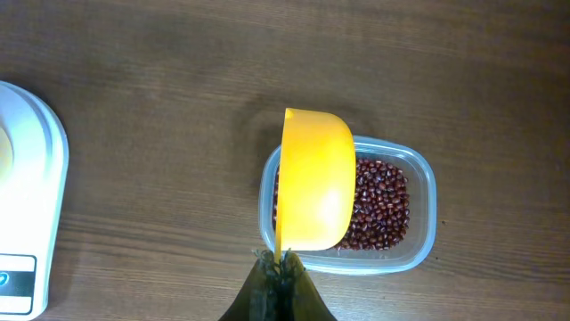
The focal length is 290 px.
Input: From where this photo was taken, how far away is pixel (229, 240)?
Output: 31.1 centimetres
Input: So how much further back is pixel (70, 64) than pixel (431, 236), then?
Output: 5.5 centimetres
Input: Does pixel (403, 205) lie beyond 50 centimetres of the camera?
Output: No
Input: closer to camera: pixel (565, 127) or pixel (388, 173)?
Output: Pixel (388, 173)
Input: How far does pixel (87, 33) lie from the point of view of this shot?
Output: 32.1 centimetres
Input: What distance separates pixel (403, 205) from pixel (388, 173)?
Output: 3.5 centimetres
